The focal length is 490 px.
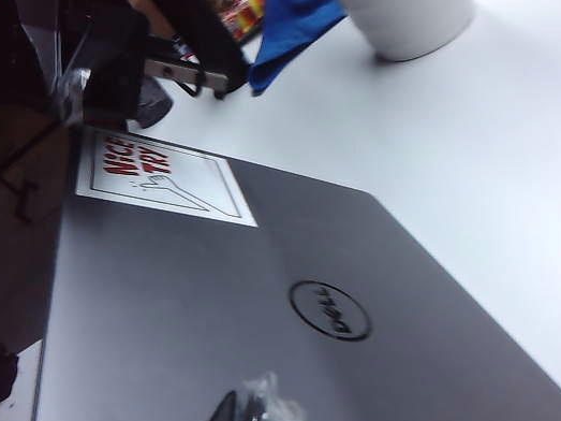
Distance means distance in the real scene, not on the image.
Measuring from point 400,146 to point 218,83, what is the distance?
0.658 feet

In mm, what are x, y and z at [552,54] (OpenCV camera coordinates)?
(230, -132, 407)

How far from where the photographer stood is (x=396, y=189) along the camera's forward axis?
0.403m

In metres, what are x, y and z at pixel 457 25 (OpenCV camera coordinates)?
(0.181, -0.189, 0.495)

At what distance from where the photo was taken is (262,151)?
568 millimetres

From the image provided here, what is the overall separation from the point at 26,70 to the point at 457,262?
0.912 ft

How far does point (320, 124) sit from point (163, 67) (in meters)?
0.287

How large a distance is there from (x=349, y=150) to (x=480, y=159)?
13.4 centimetres

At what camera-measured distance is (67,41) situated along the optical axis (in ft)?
0.776

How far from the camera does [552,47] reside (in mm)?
412

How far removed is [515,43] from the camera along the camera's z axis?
0.445 meters

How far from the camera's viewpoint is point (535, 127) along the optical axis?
36.5 cm

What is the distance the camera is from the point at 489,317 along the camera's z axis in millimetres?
280

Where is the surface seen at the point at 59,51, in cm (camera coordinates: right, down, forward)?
(-10.2, -7.4, 22.8)

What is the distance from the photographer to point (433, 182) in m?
0.385

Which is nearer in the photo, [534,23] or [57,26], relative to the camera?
[57,26]

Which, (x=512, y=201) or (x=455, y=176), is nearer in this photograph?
(x=512, y=201)

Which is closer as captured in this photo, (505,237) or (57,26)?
(57,26)

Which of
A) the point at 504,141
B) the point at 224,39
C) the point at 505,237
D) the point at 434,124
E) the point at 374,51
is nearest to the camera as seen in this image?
the point at 505,237

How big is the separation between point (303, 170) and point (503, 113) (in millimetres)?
193

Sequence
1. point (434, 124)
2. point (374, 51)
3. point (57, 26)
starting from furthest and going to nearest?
point (374, 51) > point (434, 124) > point (57, 26)

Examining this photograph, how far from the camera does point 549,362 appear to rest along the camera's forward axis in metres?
0.254

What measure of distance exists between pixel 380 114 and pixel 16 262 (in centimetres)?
210.8
